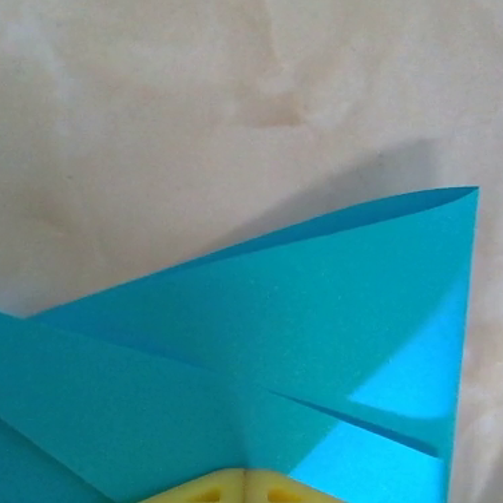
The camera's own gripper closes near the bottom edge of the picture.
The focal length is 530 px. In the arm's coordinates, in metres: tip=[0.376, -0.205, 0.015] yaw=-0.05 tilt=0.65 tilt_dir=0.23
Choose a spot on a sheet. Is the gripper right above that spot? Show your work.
Sheet: at (261, 340)
Going straight down, the gripper lands at: (239, 492)
Offset right in the picture ≈ 0.004 m
Offset up in the picture ≈ 0.029 m
Picture right, in the arm's axes = (cos(yaw), sin(yaw)) = (cos(-0.05), sin(-0.05)) = (0.999, -0.050)
Picture up, in the arm's axes = (-sin(yaw), cos(yaw)) = (0.050, 0.999)
Move = offset right × picture right + offset up × picture up = 0.004 × (0.999, -0.050) + 0.029 × (0.050, 0.999) = (0.005, 0.029) m
Goal = tip + move = (0.376, -0.205) + (0.005, 0.029) = (0.381, -0.176) m
Length of the move = √(0.005² + 0.029²) = 0.029 m
Lined up (within 0.02 m)? 0.029 ≥ 0.02, so no
